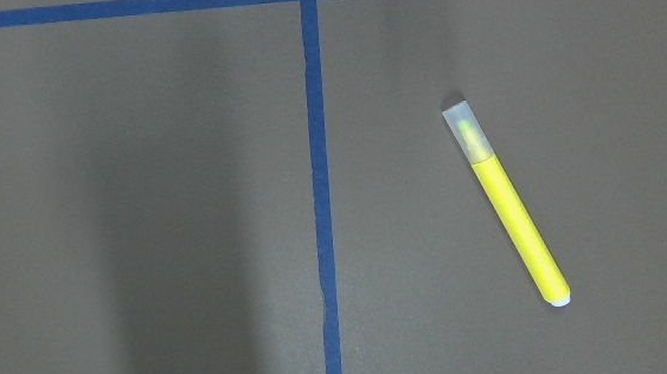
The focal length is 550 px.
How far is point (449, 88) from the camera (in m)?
0.330
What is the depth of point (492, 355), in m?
0.339
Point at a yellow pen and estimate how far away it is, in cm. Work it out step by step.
Location: (546, 276)
Endpoints: (453, 106), (563, 305)
Size in pixels = sqrt((563 - 453)^2 + (305 - 106)^2) = 227 px
Physical size: about 13.5 cm
Distance = focal length * physical size / size in pixels = 550 * 13.5 / 227 = 32.7 cm
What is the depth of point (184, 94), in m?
0.338
